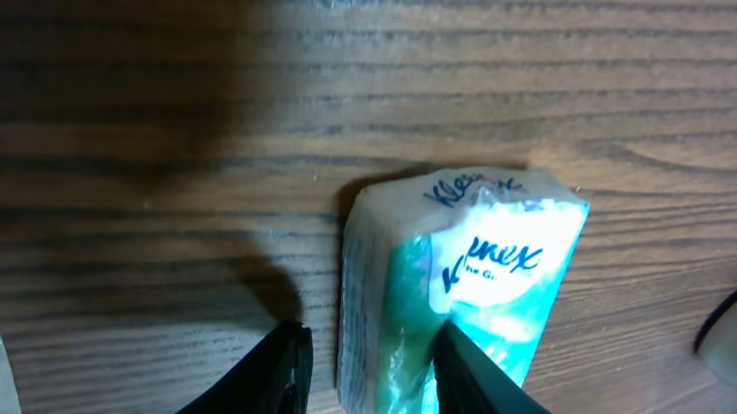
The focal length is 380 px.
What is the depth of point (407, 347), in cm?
8.2
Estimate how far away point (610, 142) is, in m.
0.108
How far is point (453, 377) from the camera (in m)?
0.077
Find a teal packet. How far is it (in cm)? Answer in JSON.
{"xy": [462, 235], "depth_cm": 7.5}
